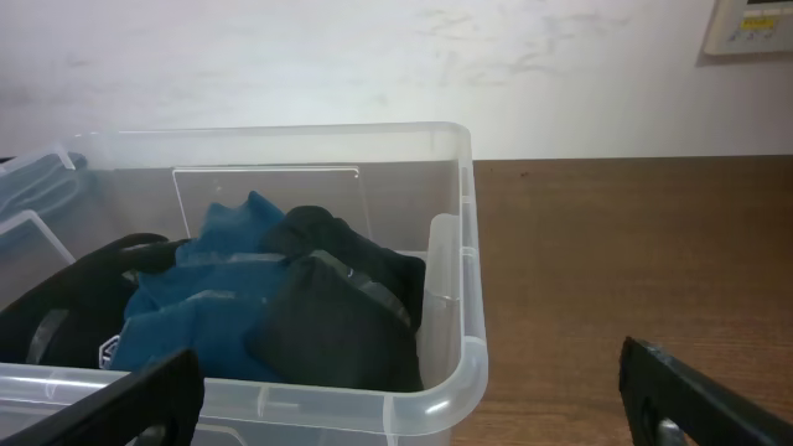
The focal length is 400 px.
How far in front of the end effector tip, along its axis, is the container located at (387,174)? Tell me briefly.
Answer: It's 286 mm.
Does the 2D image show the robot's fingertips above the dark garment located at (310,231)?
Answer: No.
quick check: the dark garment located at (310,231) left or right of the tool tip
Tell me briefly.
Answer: Left, as far as I can tell.
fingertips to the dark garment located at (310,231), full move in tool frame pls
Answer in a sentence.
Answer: Go 62 mm to the left, 59 mm down and 195 mm forward.
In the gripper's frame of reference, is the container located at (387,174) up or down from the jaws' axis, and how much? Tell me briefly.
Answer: Go 44 mm down.
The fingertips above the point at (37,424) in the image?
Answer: Yes.
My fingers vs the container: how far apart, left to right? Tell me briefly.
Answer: About 7 mm to the left, I think.
